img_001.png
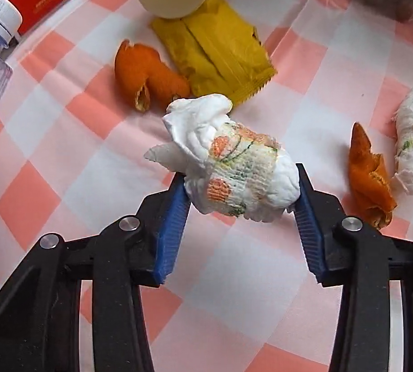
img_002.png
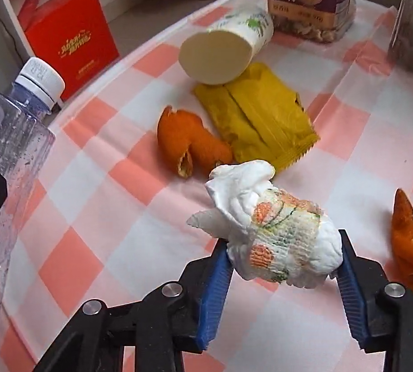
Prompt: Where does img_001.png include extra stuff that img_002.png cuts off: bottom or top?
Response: Bottom.

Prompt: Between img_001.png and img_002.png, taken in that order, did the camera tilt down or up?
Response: Up.

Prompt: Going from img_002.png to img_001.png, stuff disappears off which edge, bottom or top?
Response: Top.

